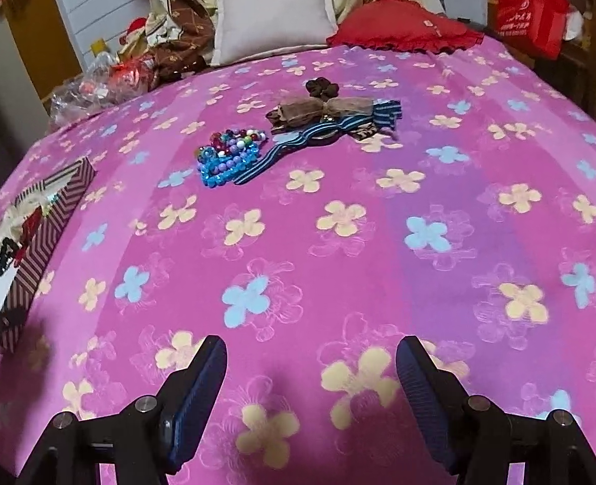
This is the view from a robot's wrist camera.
**Question:** So how far away from us is the point at <331, 157> in this picture, in cm?
**Answer:** Approx. 32.0 centimetres

**Question:** So how far away from us is the point at <107, 200> in this picture, in cm?
**Answer:** Approx. 36.4 centimetres

**Question:** So how far away from us is the point at <265, 43> in this picture, in cm?
**Answer:** Approx. 82.7 centimetres

